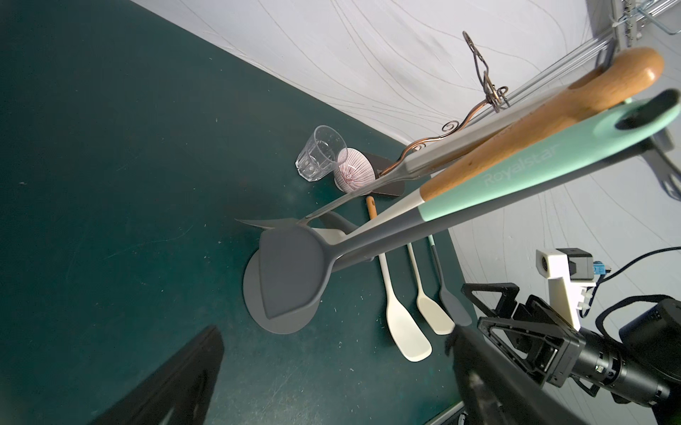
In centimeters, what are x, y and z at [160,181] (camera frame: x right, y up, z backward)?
(-24.9, 3.2, -33.8)

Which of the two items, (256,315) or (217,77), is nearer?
(256,315)

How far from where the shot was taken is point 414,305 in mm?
571

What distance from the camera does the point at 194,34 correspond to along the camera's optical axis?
47.2 cm

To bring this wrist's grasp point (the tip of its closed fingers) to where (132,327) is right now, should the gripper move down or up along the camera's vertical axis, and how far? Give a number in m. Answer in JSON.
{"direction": "down", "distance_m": 0.077}

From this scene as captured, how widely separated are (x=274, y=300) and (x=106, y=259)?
198 millimetres

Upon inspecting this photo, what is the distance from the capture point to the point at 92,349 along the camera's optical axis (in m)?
0.240

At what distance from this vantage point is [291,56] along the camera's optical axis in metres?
0.562

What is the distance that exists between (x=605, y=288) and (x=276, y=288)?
781 millimetres

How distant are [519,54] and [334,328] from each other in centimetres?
79.0

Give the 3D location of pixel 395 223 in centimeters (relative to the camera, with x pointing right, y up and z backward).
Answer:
(4.5, -1.3, -18.3)

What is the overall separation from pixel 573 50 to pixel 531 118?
0.814m

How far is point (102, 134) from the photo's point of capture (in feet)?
1.034

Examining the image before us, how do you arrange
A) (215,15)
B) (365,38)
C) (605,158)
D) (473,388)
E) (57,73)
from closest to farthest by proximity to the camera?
(473,388)
(605,158)
(57,73)
(215,15)
(365,38)

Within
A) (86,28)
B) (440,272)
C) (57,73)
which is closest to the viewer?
(57,73)

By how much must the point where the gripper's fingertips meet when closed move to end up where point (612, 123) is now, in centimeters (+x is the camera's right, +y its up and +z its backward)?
(11.8, 8.3, -0.6)

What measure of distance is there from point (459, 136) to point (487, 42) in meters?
0.609

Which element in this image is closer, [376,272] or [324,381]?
[324,381]

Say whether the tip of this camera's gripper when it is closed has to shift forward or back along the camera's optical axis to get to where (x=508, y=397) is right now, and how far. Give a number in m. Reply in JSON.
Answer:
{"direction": "back", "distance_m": 0.029}

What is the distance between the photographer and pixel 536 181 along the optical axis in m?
0.121

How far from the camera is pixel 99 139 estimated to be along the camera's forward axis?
0.311m

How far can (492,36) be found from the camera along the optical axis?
582 millimetres

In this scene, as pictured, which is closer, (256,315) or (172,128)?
(256,315)

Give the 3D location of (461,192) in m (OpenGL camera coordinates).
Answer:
(0.077, 0.008, -0.147)

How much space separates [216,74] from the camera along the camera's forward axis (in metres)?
0.468

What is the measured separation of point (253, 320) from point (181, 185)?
0.701 ft

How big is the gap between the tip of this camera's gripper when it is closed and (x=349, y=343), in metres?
0.377
